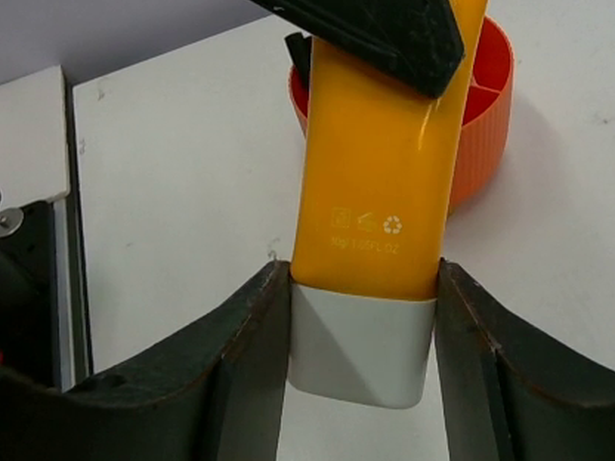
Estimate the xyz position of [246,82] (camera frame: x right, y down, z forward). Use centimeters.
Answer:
(-5.7, -13.9, 54.4)

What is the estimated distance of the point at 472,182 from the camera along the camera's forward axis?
0.383 meters

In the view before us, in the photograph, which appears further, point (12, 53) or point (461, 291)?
point (12, 53)

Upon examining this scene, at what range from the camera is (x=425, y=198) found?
13.1 centimetres

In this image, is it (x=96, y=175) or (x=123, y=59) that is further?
(x=123, y=59)

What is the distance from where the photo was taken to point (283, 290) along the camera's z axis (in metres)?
0.128

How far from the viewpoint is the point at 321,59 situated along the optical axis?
13.2cm

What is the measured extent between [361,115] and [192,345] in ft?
0.214

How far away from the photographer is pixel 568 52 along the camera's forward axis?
1.557ft

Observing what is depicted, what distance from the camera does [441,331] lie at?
123 mm

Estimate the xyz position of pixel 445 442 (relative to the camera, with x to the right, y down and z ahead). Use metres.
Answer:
(0.078, 0.119, 0.328)

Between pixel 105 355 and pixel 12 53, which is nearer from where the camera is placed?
pixel 105 355

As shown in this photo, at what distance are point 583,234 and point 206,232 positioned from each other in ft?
0.892

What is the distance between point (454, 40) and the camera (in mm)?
119

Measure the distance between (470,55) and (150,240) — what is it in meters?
0.369

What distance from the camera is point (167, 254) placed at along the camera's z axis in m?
0.448

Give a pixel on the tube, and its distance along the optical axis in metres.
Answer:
[374, 151], 0.131 metres

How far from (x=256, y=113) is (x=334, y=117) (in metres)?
0.396
